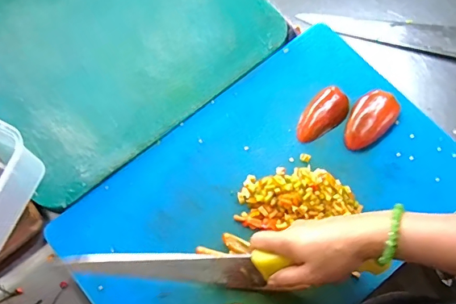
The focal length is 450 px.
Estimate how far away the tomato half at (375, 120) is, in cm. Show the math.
Endpoints: (344, 144), (393, 95)
Physical span: about 8.5 cm
Span in pixels = sqrt((393 - 344)^2 + (144 - 95)^2) = 69 px
Distance from the camera = focal length * physical span / span in pixels = 450 * 8.5 / 69 = 55.4 cm
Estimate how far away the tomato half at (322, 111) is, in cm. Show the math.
Endpoints: (297, 138), (345, 94)
Physical span: about 8.2 cm
Span in pixels = sqrt((345 - 297)^2 + (138 - 94)^2) = 65 px
Distance from the camera = focal length * physical span / span in pixels = 450 * 8.2 / 65 = 56.8 cm
